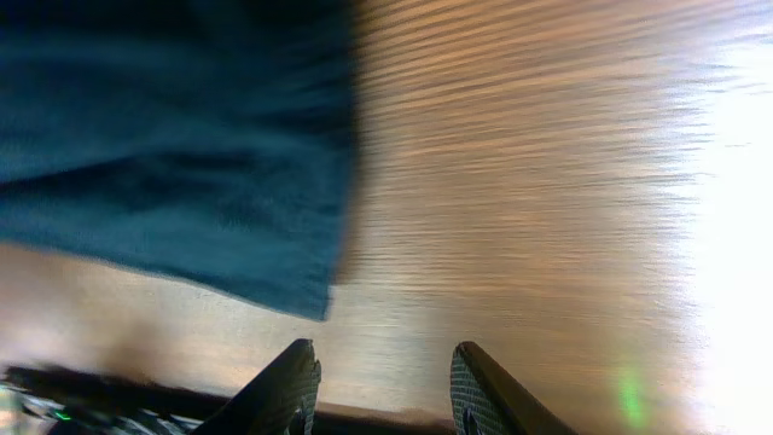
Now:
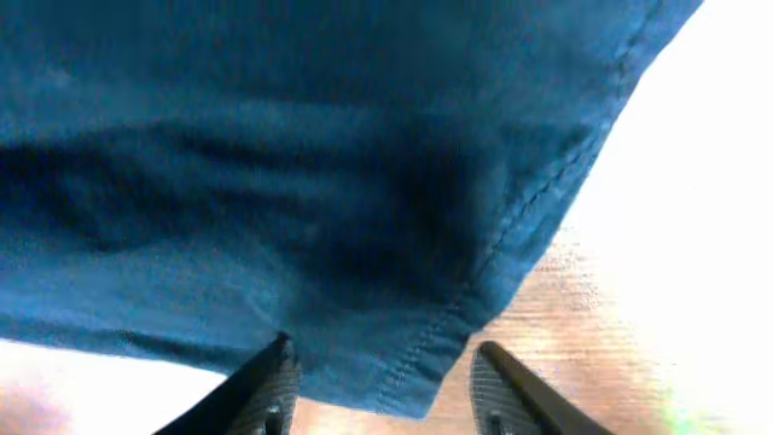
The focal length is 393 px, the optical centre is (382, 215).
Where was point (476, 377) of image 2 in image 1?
on the gripper
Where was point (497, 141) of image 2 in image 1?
[317, 152]
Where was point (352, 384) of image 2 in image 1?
[296, 304]
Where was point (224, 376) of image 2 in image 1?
[229, 298]
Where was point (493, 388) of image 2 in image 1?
on the gripper
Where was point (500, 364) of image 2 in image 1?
on the gripper
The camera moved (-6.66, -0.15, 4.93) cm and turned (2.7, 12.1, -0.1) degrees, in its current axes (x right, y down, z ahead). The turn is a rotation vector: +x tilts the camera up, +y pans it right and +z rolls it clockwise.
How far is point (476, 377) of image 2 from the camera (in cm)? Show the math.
Match in image 1: it moves with the camera, so can't triangulate
Depth ≈ 9.3 cm
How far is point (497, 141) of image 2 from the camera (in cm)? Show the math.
Match in image 1: (317, 152)
Lens distortion: small
With the camera's turn undone = (317, 152) rotated by (-2.7, -12.1, 0.1) degrees = (228, 168)
Shift in x = 228 − 497 = -269 px
Pixels from centre = 228 − 382 = -154 px
Depth = (focal length × move right − pixels from centre × move ahead) / shift = (393 × (-6.66) − (-154) × 4.93) / (-269) = (-2617.38 − (-759.22)) / (-269) = -1858.16 / (-269) = 6.9 cm
